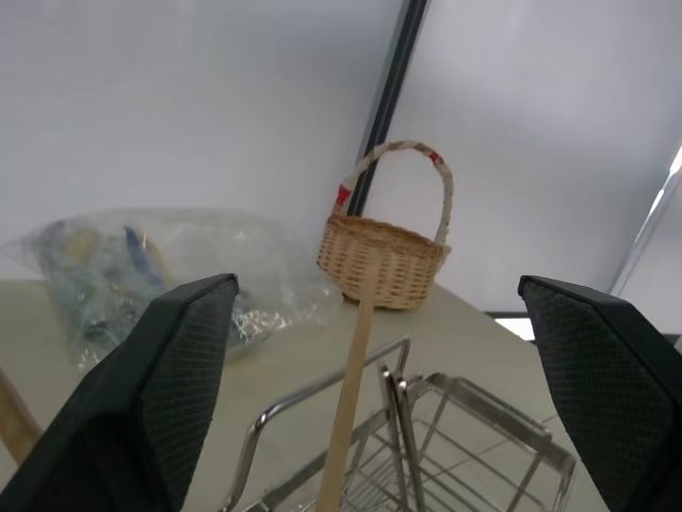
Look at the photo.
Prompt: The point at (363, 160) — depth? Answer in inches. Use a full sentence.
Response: The camera sees the point at (363, 160) at a depth of 25 in.

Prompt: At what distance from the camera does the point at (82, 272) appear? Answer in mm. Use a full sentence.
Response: The distance between the lens and the point at (82, 272) is 370 mm.

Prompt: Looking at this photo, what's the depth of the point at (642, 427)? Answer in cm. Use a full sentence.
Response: Relative to the camera, the point at (642, 427) sits at a depth of 6 cm.

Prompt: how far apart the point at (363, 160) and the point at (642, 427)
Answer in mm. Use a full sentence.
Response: The actual distance between the point at (363, 160) and the point at (642, 427) is close to 610 mm.

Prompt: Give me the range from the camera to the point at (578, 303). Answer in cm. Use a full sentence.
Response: The estimated depth of the point at (578, 303) from the camera is 8 cm.

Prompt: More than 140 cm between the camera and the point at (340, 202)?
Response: Nope.

